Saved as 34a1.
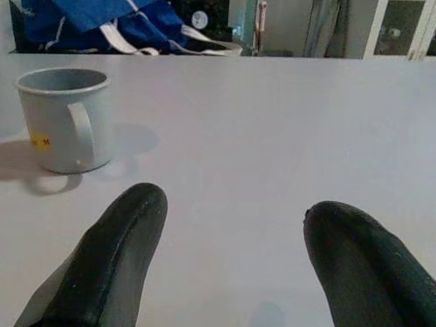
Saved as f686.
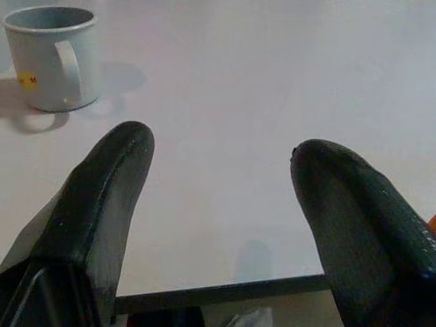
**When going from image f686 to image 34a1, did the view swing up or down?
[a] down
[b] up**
b

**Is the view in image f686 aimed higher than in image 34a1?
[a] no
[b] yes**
a

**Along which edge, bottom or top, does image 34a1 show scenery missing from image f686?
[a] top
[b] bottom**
a

